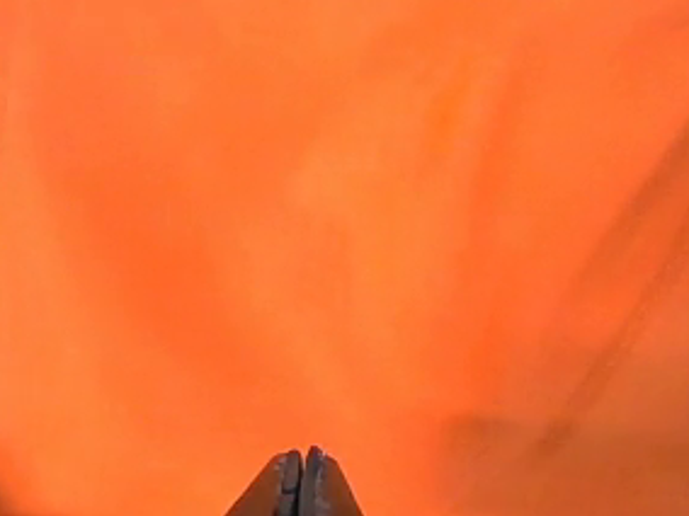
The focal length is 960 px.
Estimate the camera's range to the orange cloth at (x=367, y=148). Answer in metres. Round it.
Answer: roughly 0.20 metres
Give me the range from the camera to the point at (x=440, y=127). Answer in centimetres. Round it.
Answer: roughly 20 centimetres
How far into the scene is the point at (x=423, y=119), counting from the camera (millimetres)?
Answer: roughly 197 millimetres
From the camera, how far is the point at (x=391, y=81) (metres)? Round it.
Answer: roughly 0.20 metres
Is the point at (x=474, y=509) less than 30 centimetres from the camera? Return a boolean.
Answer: true
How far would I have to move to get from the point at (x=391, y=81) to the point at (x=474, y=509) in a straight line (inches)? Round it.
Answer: roughly 4 inches
